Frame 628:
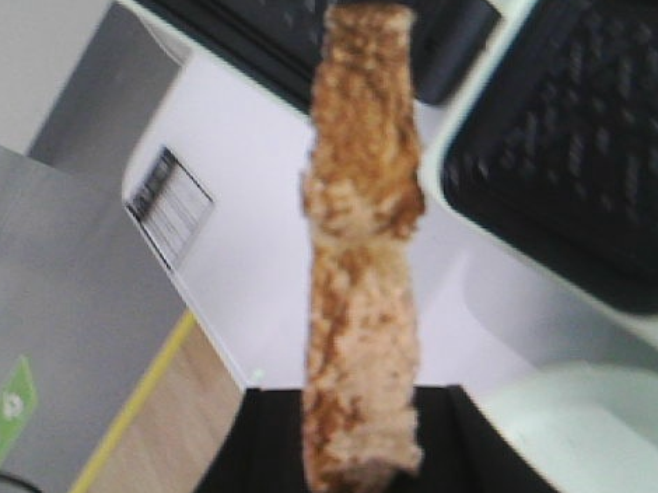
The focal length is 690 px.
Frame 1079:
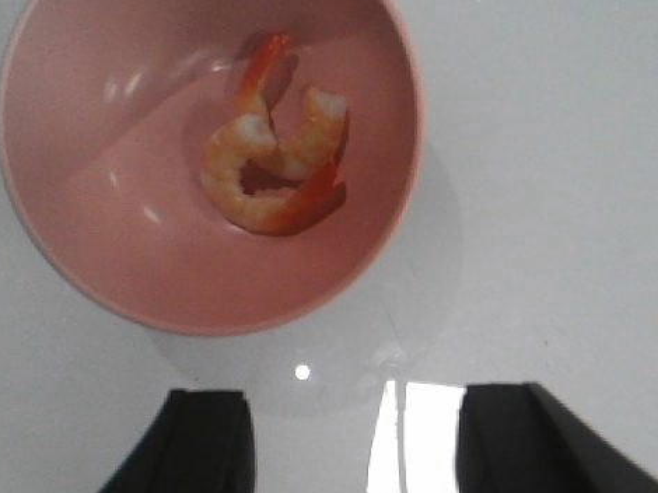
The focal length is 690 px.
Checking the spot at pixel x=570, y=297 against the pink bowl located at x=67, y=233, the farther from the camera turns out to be the spot at pixel x=570, y=297.
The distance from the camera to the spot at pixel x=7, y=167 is 8.6 inches.
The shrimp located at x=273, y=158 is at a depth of 10.2 inches.
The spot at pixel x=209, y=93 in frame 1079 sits 10.4 inches from the camera.
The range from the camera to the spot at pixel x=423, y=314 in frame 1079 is 10.8 inches.
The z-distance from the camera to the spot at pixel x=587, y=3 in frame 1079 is 10.7 inches.
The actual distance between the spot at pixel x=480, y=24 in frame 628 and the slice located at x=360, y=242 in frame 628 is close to 10.2 inches.
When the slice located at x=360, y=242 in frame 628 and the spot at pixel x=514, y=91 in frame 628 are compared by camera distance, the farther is the spot at pixel x=514, y=91 in frame 628.
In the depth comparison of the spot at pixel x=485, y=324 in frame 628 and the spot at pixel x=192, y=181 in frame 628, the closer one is the spot at pixel x=485, y=324 in frame 628.
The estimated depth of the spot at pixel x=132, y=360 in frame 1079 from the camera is 11.0 inches.
